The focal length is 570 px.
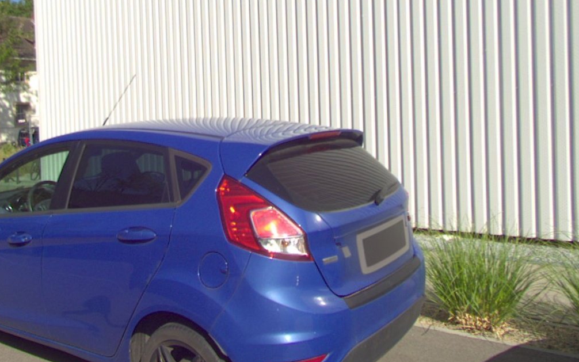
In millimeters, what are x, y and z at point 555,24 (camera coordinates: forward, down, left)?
(5934, -1474, -2493)

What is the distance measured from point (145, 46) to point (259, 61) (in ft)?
7.43

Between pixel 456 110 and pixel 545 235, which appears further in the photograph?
pixel 456 110

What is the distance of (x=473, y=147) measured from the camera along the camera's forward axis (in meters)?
6.48

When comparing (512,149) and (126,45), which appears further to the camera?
(126,45)

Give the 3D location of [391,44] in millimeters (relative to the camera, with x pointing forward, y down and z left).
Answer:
(6738, -1519, -1131)

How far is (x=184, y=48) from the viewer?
333 inches

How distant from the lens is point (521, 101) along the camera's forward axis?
6.15 m

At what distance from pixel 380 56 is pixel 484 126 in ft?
4.47

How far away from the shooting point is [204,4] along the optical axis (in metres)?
8.12

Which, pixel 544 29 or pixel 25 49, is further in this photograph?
pixel 25 49

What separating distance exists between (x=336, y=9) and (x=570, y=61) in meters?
2.53

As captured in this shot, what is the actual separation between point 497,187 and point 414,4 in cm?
210

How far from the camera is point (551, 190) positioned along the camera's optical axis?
607cm

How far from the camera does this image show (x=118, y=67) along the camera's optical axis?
927 cm

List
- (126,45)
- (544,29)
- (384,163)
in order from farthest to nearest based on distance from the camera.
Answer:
(126,45), (544,29), (384,163)

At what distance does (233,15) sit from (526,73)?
3.77m

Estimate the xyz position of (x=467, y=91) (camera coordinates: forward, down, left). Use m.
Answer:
(6.36, -0.92, -1.81)

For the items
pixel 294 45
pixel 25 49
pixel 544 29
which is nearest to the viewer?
pixel 544 29

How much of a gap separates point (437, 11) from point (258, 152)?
462 cm

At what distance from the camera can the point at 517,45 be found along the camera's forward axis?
617cm

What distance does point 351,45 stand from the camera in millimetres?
7042

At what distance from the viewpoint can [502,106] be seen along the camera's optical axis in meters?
6.21
